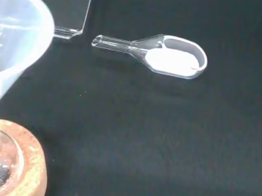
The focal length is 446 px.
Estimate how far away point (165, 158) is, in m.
0.37
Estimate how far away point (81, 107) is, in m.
0.38
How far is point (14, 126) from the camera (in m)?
0.33
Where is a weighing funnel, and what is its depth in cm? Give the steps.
Pixel: (167, 56)
Endpoints: (92, 40), (207, 63)
Size in pixels = √((207 − 92)² + (63 − 40)²) = 117 px
Physical size ≈ 11.0 cm
Depth = focal length × physical size / size in pixels = 446 × 11.0 / 117 = 41.9 cm
